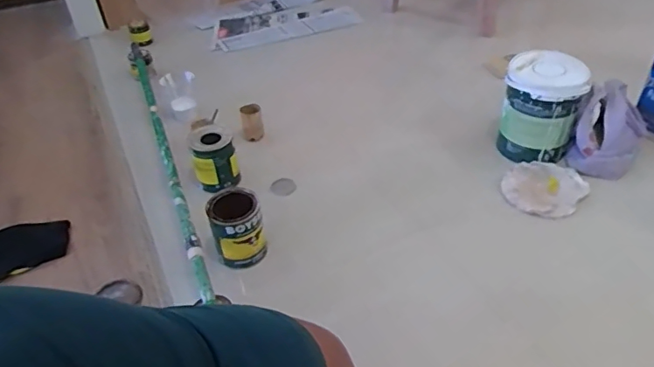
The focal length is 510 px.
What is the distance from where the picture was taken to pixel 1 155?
1.589 metres

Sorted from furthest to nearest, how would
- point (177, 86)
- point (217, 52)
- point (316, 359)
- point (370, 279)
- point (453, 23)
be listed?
point (453, 23)
point (217, 52)
point (177, 86)
point (370, 279)
point (316, 359)

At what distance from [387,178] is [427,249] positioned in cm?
25.2

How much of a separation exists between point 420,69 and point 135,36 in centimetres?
106.6

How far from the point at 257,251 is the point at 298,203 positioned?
0.203 meters

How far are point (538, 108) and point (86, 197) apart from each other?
3.542 feet

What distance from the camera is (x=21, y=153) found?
5.172 ft

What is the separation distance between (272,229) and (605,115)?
0.783 m

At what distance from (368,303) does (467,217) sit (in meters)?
0.312

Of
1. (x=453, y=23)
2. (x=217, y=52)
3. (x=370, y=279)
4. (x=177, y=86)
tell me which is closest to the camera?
(x=370, y=279)

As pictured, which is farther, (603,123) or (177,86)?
(177,86)

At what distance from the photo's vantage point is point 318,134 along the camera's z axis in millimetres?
1447

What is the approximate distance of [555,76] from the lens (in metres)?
1.129

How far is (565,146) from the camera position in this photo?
1223 mm

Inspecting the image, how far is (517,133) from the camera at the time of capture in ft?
3.972

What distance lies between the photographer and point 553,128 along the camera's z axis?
3.796 ft

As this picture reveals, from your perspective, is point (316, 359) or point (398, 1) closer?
point (316, 359)

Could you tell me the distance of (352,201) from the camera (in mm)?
1211

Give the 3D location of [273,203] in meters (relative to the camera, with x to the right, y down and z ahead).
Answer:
(-0.123, 0.045, 1.175)

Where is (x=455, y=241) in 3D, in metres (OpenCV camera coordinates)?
(0.273, 0.123, 1.085)

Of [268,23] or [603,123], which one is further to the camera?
[268,23]

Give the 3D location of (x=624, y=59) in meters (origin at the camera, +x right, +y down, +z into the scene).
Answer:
(1.247, -0.518, 2.150)

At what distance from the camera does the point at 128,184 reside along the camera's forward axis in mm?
1239
